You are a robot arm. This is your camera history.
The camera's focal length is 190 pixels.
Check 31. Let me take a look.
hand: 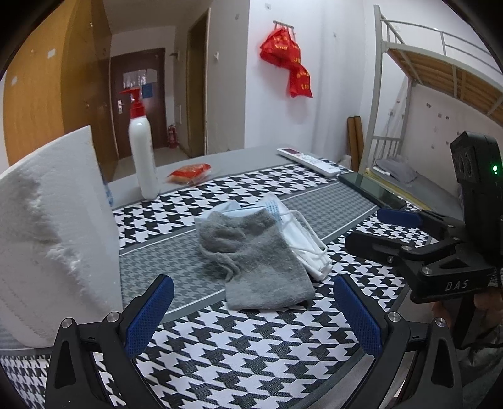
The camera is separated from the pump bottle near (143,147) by 260 millimeters.
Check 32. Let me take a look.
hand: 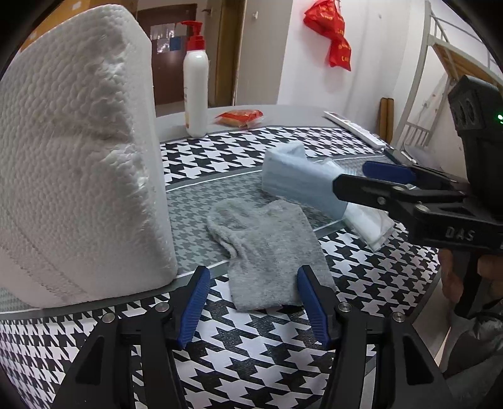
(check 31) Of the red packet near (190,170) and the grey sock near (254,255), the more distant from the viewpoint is the red packet.
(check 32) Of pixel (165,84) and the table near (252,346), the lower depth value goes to the table near (252,346).
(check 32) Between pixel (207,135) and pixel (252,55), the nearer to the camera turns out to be pixel (207,135).
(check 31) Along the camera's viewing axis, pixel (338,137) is 1905 millimeters out.
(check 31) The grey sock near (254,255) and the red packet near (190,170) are 253 millimeters apart.
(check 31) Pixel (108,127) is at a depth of 2206 millimeters.
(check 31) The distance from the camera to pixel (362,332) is 68 millimeters.
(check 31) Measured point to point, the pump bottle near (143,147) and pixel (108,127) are 3184 millimeters apart.
